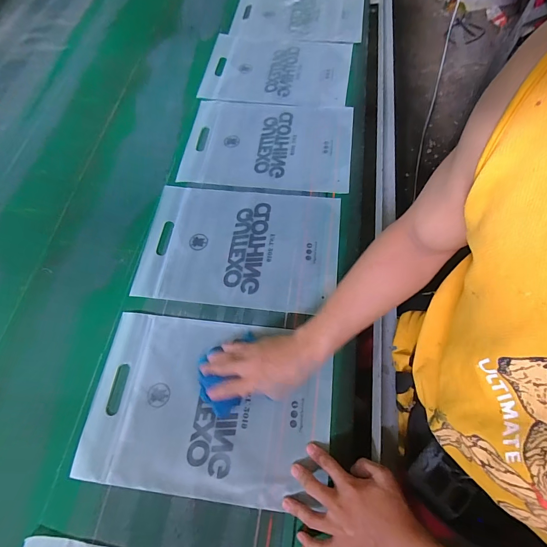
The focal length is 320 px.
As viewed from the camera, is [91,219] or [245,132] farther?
[245,132]

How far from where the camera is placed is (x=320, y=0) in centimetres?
93.3

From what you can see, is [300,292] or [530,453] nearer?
[530,453]

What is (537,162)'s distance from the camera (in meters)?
0.184

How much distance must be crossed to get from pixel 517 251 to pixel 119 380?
55.0 centimetres

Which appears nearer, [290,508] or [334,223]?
[290,508]

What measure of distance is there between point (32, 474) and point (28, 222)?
467 millimetres

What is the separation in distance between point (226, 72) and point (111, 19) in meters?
0.349

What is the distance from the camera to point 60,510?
44.6 centimetres

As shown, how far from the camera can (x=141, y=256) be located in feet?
2.037

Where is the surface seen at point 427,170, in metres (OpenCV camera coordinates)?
(0.826, -0.552, 1.718)

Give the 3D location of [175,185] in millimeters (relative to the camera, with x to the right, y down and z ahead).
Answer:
(-208, -186, 679)

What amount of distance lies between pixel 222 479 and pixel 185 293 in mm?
296

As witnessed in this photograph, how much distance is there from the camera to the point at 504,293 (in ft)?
0.746

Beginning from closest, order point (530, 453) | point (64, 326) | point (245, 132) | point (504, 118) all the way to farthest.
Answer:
point (504, 118) < point (530, 453) < point (64, 326) < point (245, 132)

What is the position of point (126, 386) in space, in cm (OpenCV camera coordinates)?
(-23.7, 18.3, 51.6)

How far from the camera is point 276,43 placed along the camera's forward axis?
846 millimetres

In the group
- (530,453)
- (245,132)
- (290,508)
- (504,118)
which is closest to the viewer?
(504,118)

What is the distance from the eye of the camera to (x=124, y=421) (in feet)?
1.615

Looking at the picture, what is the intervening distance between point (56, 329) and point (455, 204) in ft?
2.035

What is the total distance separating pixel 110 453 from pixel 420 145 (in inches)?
76.29

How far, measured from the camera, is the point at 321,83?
790mm

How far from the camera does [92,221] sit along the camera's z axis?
0.663 meters
